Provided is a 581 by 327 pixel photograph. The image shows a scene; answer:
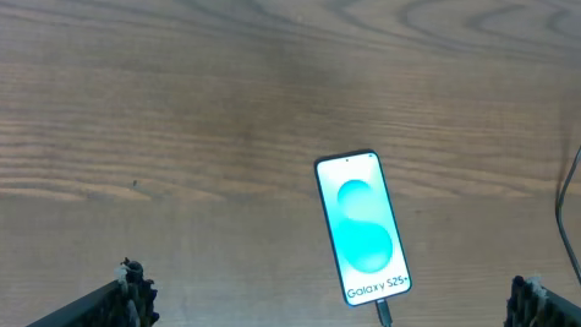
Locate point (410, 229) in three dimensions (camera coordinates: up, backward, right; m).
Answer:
(-0.075, -0.437, 0.136)

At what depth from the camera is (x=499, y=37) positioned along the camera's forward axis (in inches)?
20.81

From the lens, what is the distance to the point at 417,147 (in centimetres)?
46.6

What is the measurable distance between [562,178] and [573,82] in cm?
15.0

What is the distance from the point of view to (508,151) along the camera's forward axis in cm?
48.1

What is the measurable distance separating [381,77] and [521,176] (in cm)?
21.8

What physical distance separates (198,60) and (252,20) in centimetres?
8.4

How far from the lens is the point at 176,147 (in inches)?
17.03

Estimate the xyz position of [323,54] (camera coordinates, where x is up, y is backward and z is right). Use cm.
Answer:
(13.3, -48.5, 4.1)

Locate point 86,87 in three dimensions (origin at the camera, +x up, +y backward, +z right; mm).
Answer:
(80, -439, -212)

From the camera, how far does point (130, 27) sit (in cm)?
46.4

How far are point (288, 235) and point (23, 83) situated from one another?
311mm

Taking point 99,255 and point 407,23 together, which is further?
point 407,23

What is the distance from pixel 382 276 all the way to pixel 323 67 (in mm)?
250

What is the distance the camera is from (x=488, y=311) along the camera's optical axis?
0.422m

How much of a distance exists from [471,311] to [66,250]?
417 mm

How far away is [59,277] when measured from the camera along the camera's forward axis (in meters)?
0.387

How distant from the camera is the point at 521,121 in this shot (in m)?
0.495

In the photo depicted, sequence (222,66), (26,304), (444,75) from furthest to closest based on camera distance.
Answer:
(444,75) > (222,66) > (26,304)

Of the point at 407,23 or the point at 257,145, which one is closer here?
the point at 257,145

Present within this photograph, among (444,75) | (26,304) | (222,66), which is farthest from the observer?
(444,75)

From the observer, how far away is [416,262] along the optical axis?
428 mm

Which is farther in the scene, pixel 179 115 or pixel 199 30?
pixel 199 30
